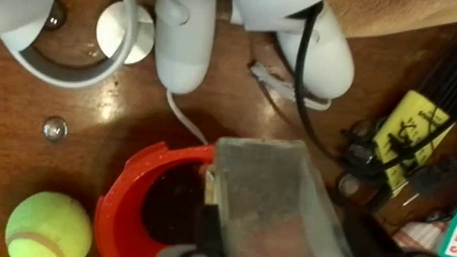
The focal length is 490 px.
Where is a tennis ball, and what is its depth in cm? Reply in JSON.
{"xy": [47, 236], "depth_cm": 34.1}
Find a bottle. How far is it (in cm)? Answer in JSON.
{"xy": [274, 188], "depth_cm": 17.6}
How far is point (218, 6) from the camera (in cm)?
35.1
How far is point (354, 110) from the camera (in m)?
0.390
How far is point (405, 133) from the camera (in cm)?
38.3
